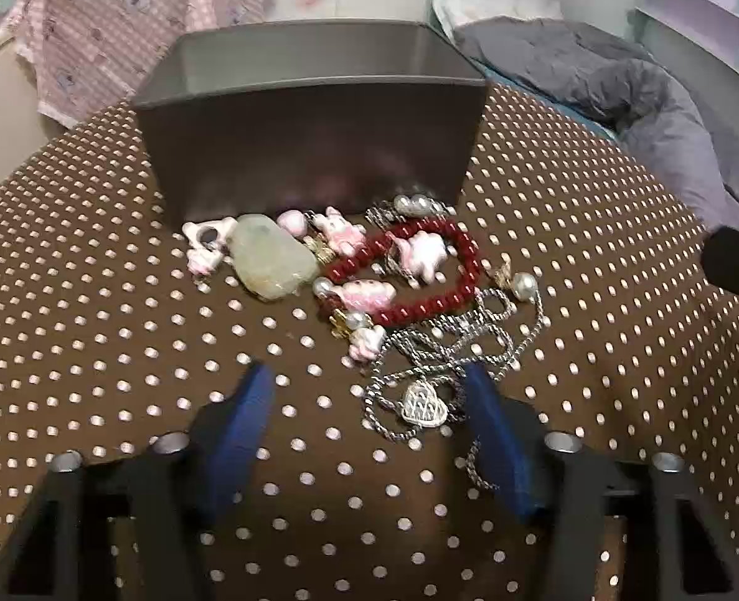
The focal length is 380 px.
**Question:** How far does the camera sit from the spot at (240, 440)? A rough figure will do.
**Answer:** 8cm

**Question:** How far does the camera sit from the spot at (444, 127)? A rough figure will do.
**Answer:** 14cm

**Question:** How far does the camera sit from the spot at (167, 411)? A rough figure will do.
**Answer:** 11cm

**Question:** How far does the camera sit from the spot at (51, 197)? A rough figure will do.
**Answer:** 17cm

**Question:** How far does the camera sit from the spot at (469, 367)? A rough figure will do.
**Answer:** 11cm

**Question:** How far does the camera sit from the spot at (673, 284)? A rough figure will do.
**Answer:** 17cm

